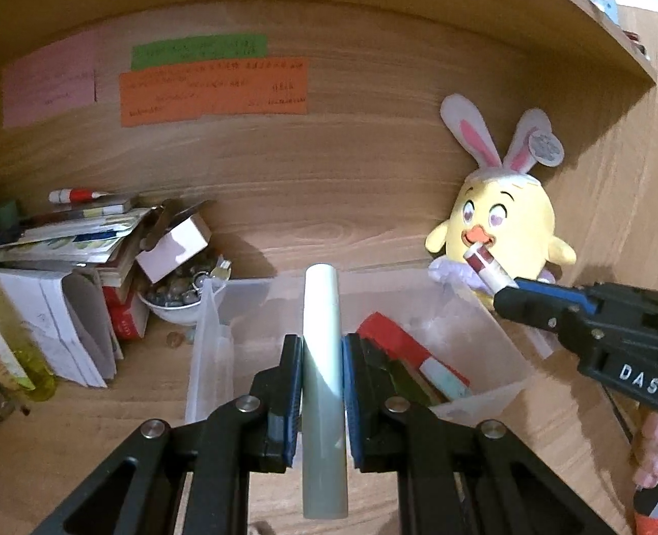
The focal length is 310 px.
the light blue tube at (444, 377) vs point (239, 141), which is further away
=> point (239, 141)
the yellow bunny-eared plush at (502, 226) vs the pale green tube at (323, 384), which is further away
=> the yellow bunny-eared plush
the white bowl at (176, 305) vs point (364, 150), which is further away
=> point (364, 150)
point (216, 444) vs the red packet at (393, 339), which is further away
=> the red packet at (393, 339)
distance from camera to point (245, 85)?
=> about 27.8 centimetres
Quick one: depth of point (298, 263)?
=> about 41.6 centimetres
